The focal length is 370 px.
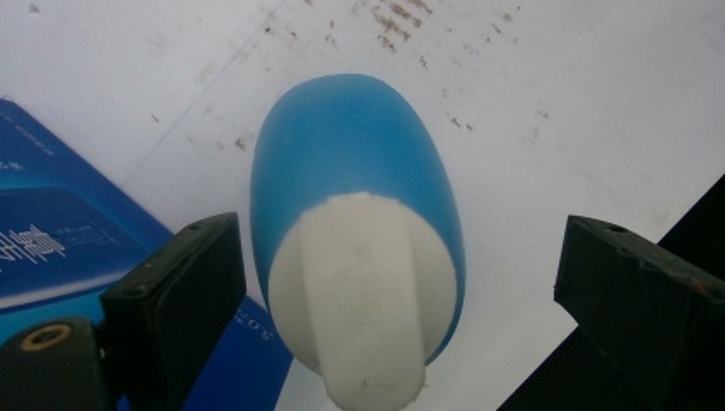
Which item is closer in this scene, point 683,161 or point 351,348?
point 351,348

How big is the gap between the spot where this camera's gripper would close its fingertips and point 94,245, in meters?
0.154

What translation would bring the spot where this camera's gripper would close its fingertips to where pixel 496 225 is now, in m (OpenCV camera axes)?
(0.082, 0.007, 0.141)

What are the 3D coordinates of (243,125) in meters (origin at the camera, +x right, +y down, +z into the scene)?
(-0.078, -0.052, 0.244)

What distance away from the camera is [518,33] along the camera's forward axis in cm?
24.4

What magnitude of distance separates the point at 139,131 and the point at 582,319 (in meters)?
0.264

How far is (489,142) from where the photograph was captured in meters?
0.249

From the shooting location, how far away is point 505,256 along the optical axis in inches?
10.05

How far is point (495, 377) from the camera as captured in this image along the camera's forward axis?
0.262m

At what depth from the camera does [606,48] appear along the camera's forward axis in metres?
0.246

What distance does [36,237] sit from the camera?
0.154 metres

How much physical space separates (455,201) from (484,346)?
0.105m

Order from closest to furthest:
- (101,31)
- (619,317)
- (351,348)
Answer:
(351,348) → (619,317) → (101,31)

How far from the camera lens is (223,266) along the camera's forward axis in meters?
0.090

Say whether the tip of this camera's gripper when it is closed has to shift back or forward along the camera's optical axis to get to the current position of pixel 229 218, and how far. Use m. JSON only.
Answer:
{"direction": "back", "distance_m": 0.017}

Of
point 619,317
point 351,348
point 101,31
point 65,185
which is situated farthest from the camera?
point 101,31

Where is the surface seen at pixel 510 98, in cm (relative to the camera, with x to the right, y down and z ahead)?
(10.0, -7.1, 24.7)

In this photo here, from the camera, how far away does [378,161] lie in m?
0.078

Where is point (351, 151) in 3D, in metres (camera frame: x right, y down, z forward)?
(-0.002, -0.011, 0.078)

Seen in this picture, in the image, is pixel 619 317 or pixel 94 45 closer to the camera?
pixel 619 317

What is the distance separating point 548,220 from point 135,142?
28.3 cm

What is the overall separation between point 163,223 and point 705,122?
37.5 centimetres

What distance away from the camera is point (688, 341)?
0.061 metres

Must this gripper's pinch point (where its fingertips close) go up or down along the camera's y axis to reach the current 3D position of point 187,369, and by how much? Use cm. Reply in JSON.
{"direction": "down", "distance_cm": 2.5}

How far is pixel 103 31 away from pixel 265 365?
234 millimetres

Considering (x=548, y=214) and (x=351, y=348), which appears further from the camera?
(x=548, y=214)
